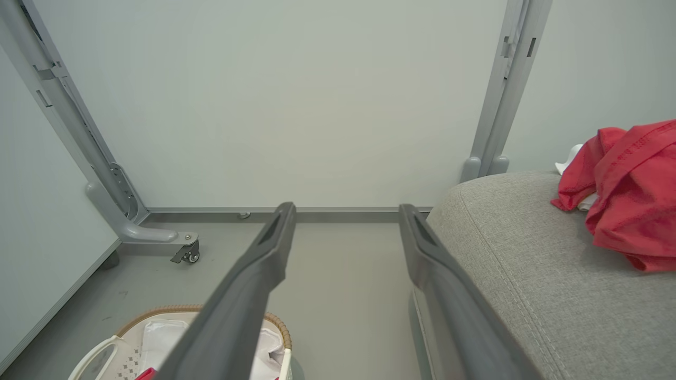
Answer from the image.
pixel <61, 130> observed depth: 529 mm.
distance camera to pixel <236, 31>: 512 mm.
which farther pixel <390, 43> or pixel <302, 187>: Pixel <302, 187>.
